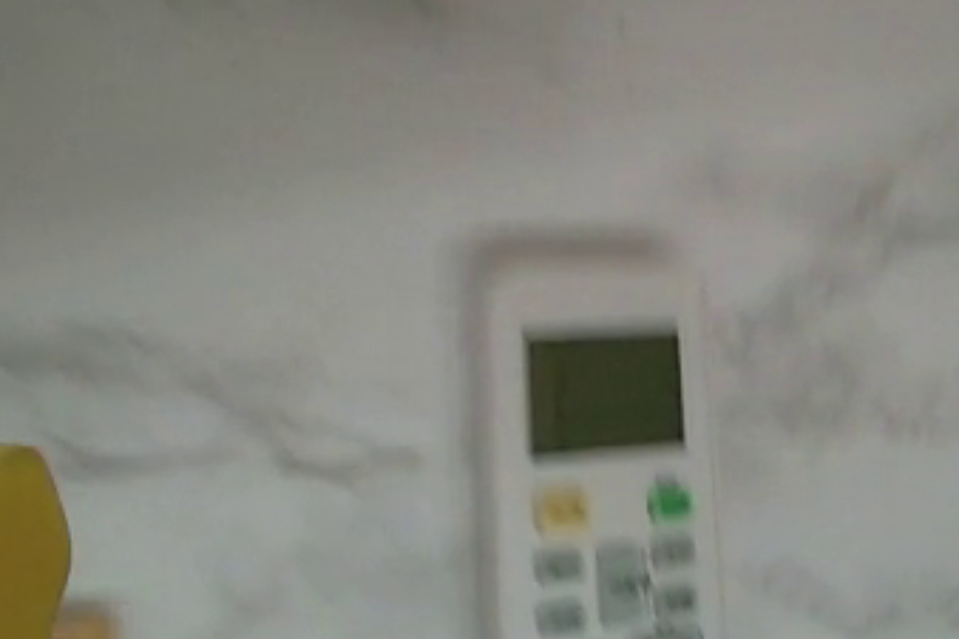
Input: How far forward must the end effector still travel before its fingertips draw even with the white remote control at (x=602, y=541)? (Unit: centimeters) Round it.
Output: 10 cm.
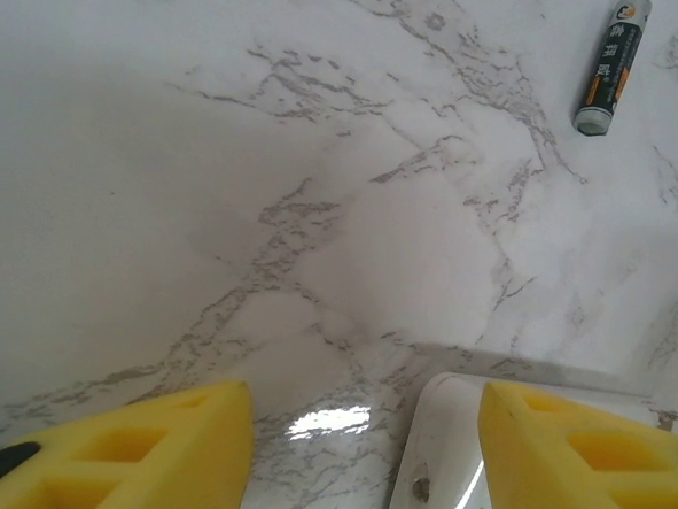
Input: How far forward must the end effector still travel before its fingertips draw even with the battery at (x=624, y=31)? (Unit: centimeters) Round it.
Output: 8 cm.
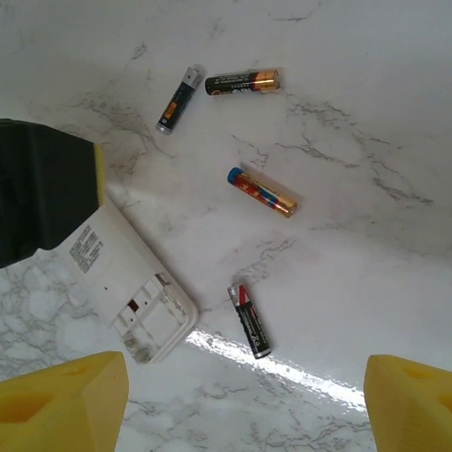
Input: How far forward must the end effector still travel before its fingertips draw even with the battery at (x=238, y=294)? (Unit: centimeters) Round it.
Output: 10 cm.
